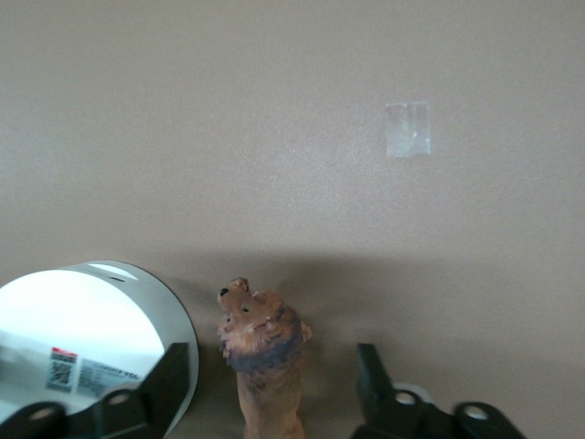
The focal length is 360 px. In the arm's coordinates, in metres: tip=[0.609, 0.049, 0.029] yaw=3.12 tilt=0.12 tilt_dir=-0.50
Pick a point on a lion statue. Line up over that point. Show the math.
Lion statue: pixel (263, 351)
Going straight down, the gripper lands at: (273, 357)
Gap right in the image ≈ 0.002 m
Gap up in the image ≈ 0.015 m
Image right, in the arm's axes = (cos(yaw), sin(yaw)) = (cos(3.12), sin(3.12)) = (-1.000, 0.022)
Image up, in the arm's axes = (-sin(yaw), cos(yaw)) = (-0.022, -1.000)
Move = gap right × image right + gap up × image up = 0.002 × (-1.000, 0.022) + 0.015 × (-0.022, -1.000) = (-0.002, -0.015) m
New position = tip + move = (0.609, 0.049) + (-0.002, -0.015) = (0.607, 0.034) m
Distance to move = √((-0.002)² + (-0.015)²) = 0.015 m
Lined up before moving (within 0.02 m)? 0.015 < 0.02, so yes
